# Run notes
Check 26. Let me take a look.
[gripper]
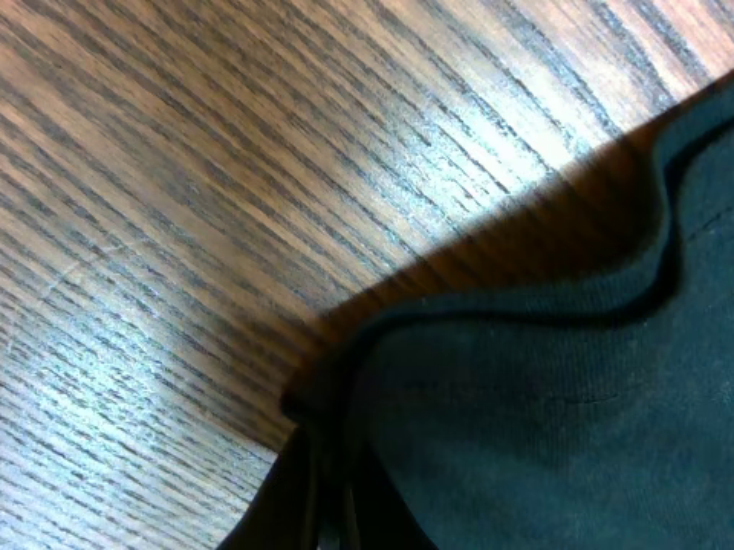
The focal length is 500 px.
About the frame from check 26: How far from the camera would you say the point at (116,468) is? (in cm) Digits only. 9.2
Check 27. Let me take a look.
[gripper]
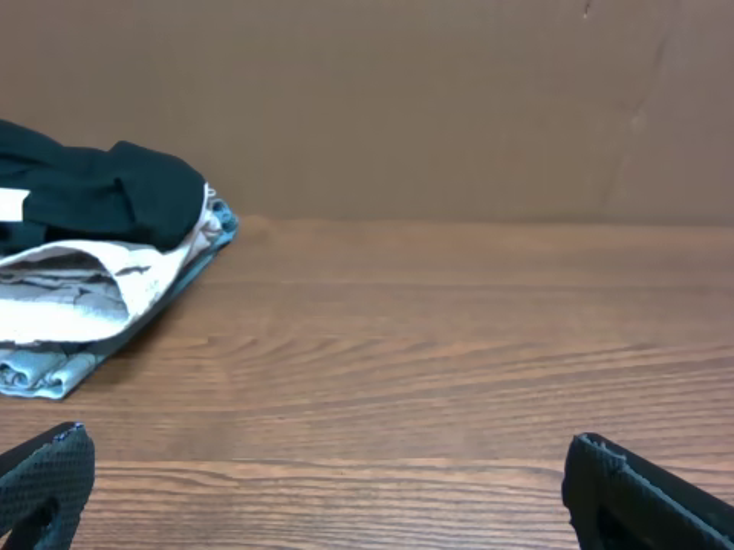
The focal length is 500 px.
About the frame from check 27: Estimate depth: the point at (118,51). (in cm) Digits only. 49.2
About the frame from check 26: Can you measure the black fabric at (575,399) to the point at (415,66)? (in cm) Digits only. 6.6
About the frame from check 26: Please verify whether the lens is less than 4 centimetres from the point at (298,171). no
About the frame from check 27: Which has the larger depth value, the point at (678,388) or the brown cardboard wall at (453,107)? brown cardboard wall at (453,107)
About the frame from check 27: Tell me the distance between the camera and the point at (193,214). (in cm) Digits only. 39.6
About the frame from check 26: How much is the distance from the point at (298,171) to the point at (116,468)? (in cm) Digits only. 6.7
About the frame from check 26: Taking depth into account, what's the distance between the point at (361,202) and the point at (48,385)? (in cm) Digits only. 6.5
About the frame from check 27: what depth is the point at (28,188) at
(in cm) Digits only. 33.6
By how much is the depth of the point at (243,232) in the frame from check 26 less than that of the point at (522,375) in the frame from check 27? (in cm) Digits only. 30.5
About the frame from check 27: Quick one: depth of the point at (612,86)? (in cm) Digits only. 57.5
